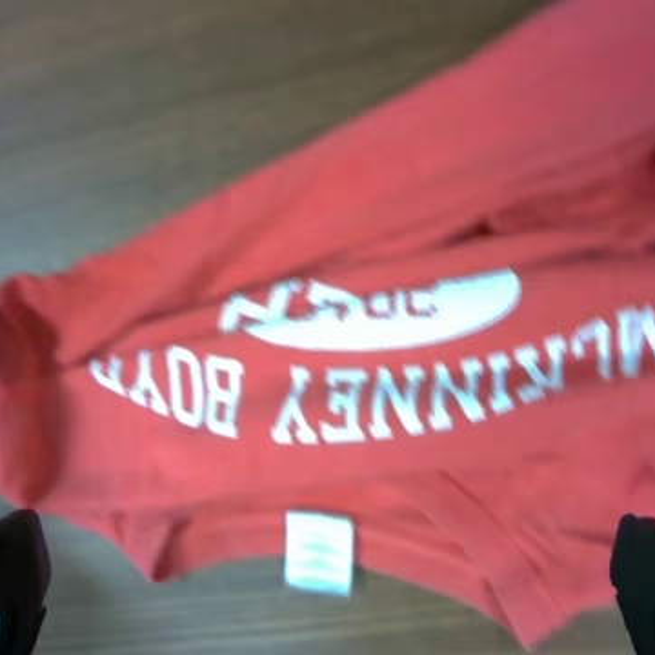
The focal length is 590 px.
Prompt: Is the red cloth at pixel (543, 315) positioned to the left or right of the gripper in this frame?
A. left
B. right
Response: B.

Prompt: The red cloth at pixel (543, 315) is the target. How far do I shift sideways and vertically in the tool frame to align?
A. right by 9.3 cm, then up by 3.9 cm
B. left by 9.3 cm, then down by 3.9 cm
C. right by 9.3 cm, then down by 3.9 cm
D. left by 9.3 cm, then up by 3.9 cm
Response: C.

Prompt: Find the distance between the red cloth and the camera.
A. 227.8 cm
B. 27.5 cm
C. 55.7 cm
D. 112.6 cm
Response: B.

